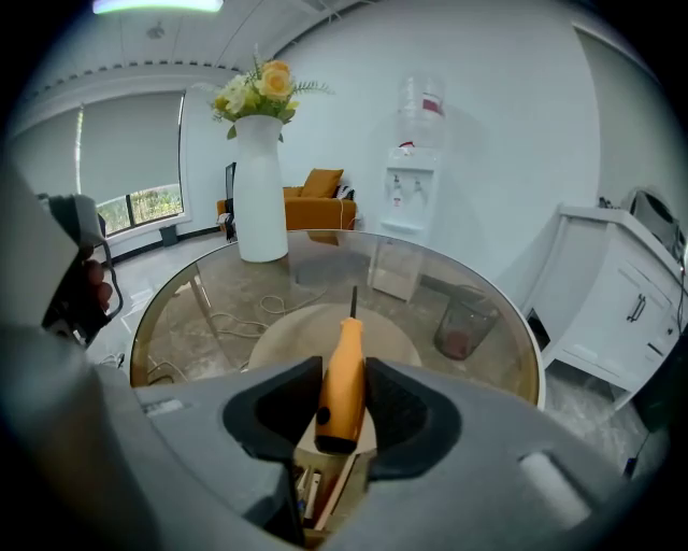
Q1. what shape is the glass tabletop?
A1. round

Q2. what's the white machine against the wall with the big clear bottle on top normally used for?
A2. dispensing drinking water

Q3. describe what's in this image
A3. A gripper holds an orange-handled screwdriver over a round glass table with a vase of flowers on it, in a white room with an orange sofa, a water dispenser and a white cabinet.

Q4. The spot at pixel (428, 280) — depth? Reply in plain English.
A4. Measured from the camera, the spot at pixel (428, 280) is 11.4 in away.

